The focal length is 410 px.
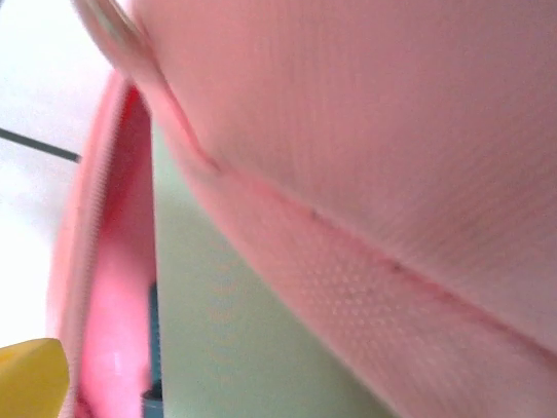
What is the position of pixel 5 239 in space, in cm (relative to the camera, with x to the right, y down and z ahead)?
(-11.8, 1.3, 17.0)

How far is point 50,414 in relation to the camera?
8.7 cm

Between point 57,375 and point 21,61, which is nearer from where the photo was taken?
point 57,375

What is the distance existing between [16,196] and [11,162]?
0.051ft

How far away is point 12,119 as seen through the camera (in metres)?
0.178

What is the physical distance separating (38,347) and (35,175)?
12.0 cm

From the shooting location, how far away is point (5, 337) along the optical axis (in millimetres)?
164

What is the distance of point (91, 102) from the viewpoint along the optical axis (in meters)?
0.191

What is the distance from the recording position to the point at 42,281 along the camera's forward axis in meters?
0.172

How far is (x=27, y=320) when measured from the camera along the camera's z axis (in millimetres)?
168

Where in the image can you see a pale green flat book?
(242,352)

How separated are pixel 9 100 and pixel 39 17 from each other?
0.044 metres

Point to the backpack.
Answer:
(397, 146)

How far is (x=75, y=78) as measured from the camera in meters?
0.191

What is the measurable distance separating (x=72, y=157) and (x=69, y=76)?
0.040 m

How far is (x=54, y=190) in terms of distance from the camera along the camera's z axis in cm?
18.0

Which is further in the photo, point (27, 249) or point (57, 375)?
point (27, 249)

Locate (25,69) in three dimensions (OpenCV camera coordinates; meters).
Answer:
(-0.118, -0.065, 0.184)
